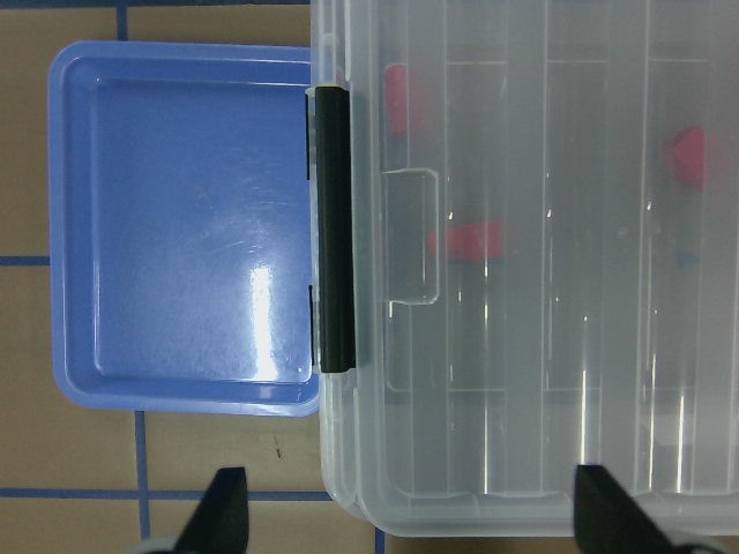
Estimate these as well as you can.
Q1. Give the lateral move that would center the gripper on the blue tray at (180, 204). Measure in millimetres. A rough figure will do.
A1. Left 193 millimetres.

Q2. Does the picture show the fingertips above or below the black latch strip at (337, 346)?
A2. Below.

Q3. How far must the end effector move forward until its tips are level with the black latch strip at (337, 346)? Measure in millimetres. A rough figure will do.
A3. 176 millimetres.

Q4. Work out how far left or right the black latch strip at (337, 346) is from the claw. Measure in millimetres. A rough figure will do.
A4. Left 34 millimetres.

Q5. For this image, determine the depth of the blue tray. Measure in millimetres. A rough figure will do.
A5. 503 millimetres.

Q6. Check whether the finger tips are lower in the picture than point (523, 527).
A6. No.

